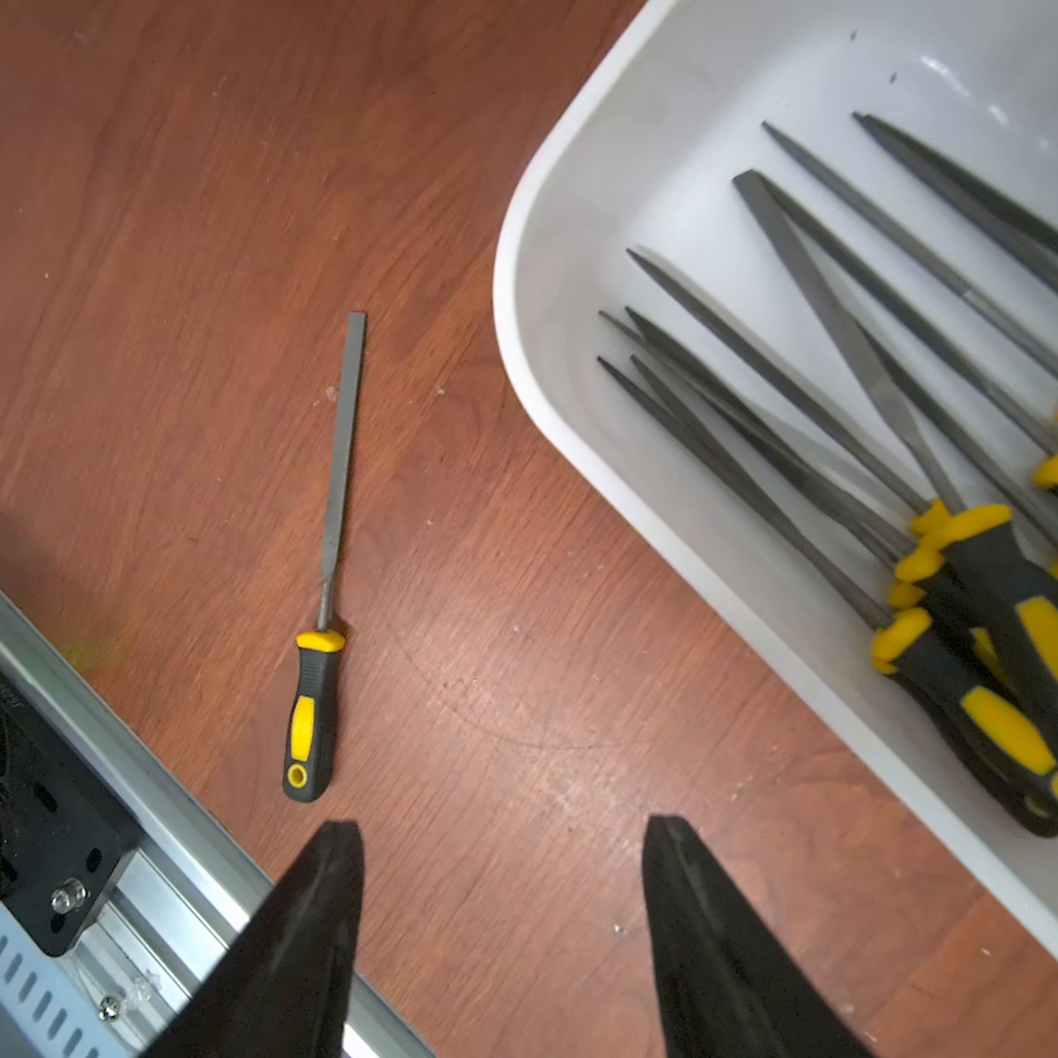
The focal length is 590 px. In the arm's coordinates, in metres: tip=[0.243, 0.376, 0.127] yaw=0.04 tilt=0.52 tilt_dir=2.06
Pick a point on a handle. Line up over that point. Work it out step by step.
Handle: pixel (315, 718)
Where the gripper would land: (594, 680)
Gap right in the image ~ -0.102 m
Gap up in the image ~ -0.018 m
Image right, in the arm's axes = (cos(yaw), sin(yaw)) = (cos(0.04), sin(0.04)) = (0.999, 0.040)
Image up, in the arm's axes = (-sin(yaw), cos(yaw)) = (-0.040, 0.999)
Move = gap right * image right + gap up * image up = -0.102 * (0.999, 0.040) + (-0.018) * (-0.040, 0.999) = (-0.101, -0.022) m
Target = tip + move = (0.243, 0.376) + (-0.101, -0.022) = (0.142, 0.354) m
Length of the move = sqrt((-0.101)**2 + (-0.022)**2) = 0.103 m
Already lined up (within 0.02 m)? 0.103 >= 0.02, so no
